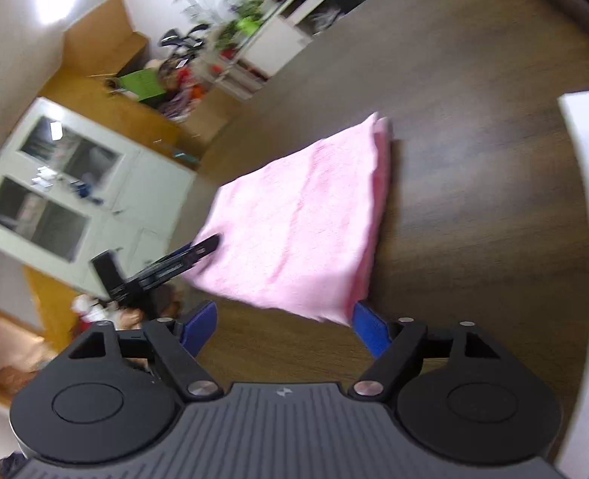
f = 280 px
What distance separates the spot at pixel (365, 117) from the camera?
25.6 cm.
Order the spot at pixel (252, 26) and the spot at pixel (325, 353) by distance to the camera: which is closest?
The spot at pixel (325, 353).
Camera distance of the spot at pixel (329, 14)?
118.2 cm.
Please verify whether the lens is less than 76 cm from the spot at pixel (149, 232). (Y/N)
N.
